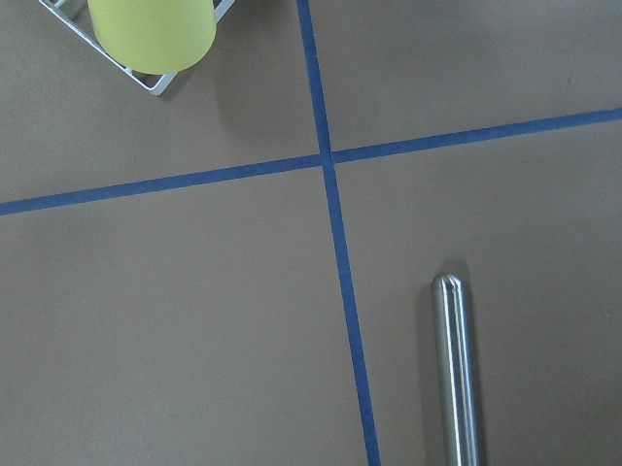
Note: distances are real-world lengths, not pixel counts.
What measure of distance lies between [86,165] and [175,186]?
74 millimetres

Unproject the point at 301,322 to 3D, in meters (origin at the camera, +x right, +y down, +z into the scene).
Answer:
(-0.008, 0.070, 0.365)

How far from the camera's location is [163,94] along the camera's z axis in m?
0.37

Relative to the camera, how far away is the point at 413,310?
0.36 metres

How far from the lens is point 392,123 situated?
366mm

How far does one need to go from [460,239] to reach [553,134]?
0.11 metres

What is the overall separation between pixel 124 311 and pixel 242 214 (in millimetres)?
123

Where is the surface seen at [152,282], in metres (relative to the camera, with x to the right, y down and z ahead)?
(-0.129, 0.038, 0.366)

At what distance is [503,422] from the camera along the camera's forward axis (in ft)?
1.19

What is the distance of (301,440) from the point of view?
14.32 inches

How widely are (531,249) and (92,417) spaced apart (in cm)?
37.9

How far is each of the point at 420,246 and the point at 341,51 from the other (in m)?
0.17

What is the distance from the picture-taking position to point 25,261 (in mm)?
367

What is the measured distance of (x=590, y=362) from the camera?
1.190 ft

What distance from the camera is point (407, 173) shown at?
0.37 meters

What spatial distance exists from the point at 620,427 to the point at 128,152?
456 millimetres

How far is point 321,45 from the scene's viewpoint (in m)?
0.37

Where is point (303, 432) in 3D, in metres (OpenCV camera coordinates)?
(-0.006, 0.159, 0.364)
